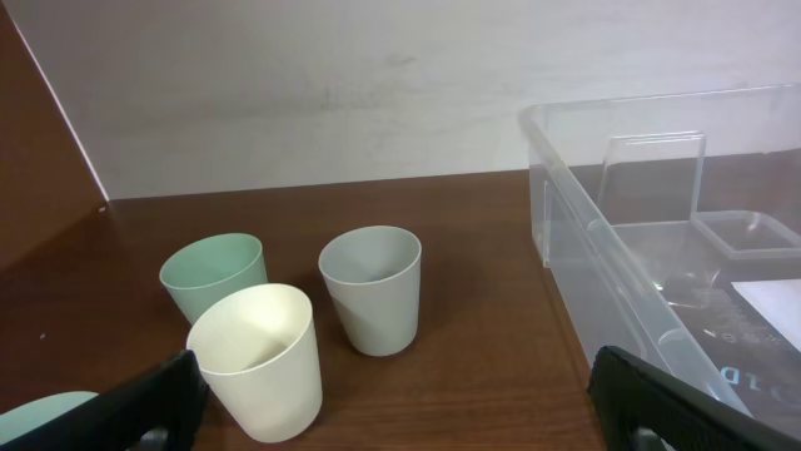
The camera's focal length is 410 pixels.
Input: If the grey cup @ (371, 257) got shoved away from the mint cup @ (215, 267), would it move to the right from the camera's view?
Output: yes
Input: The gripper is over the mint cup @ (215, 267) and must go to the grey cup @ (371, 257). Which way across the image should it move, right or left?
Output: right
